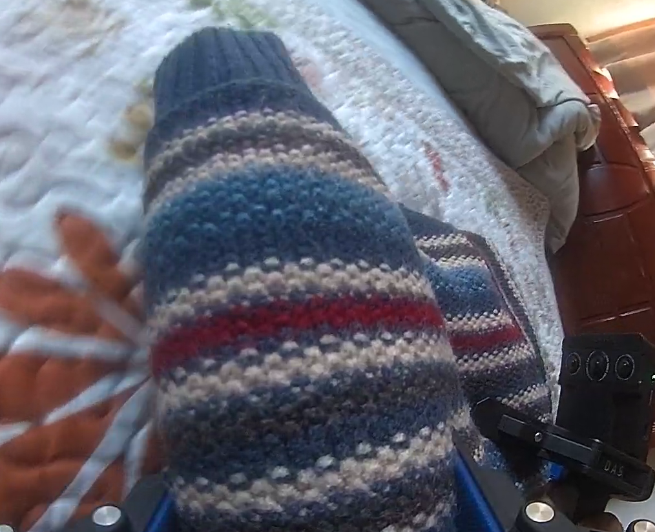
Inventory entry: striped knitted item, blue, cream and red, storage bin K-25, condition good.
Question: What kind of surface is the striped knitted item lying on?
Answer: It is lying on a white quilt with an orange flower-like pattern.

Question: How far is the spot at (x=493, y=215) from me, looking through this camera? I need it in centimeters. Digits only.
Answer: 73.6

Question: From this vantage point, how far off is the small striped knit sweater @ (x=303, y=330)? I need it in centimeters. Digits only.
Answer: 8.4

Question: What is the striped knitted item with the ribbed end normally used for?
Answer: Wearing to keep warm

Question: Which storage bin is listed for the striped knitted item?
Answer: Bin K-25

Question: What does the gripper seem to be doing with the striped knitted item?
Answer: It seems to be handling the item, perhaps to fold or arrange it.

